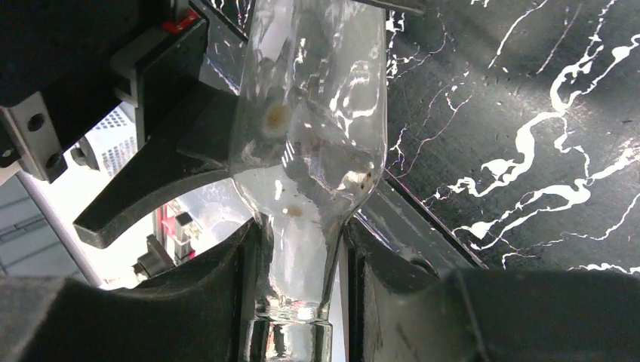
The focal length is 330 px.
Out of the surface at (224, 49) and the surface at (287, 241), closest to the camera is the surface at (287, 241).
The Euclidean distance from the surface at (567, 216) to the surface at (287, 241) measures 22.4 centimetres.
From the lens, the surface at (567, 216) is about 23.4 centimetres away.
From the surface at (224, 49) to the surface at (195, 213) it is 42.5 centimetres.
